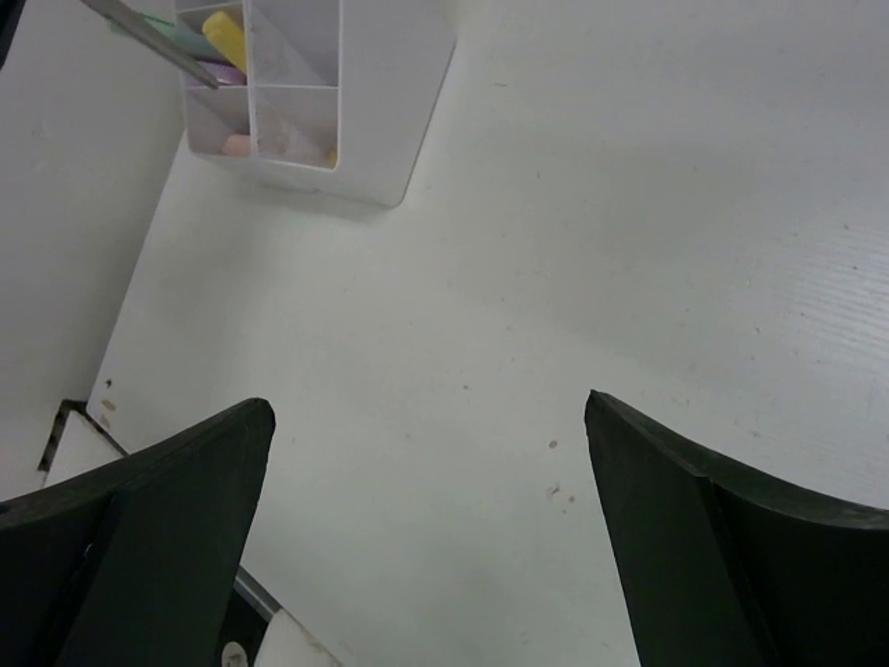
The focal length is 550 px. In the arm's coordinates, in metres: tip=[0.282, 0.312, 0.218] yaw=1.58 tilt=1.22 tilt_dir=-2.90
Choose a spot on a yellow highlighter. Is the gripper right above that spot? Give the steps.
Yellow highlighter: pixel (224, 34)
Going straight down, the gripper lands at: (623, 448)
Gap right in the image ≈ -0.215 m
Gap up in the image ≈ 0.294 m
Image right, in the arm's axes = (cos(yaw), sin(yaw)) = (cos(1.58), sin(1.58)) = (-0.009, 1.000)
Image up, in the arm's axes = (-sin(yaw), cos(yaw)) = (-1.000, -0.009)
Move = gap right × image right + gap up × image up = -0.215 × (-0.009, 1.000) + 0.294 × (-1.000, -0.009) = (-0.292, -0.218) m
Target = tip + move = (0.282, 0.312) + (-0.292, -0.218) = (-0.010, 0.094) m
Distance to move = √((-0.292)² + (-0.218)²) = 0.364 m
Lined up (within 0.02 m)? 0.364 ≥ 0.02, so no
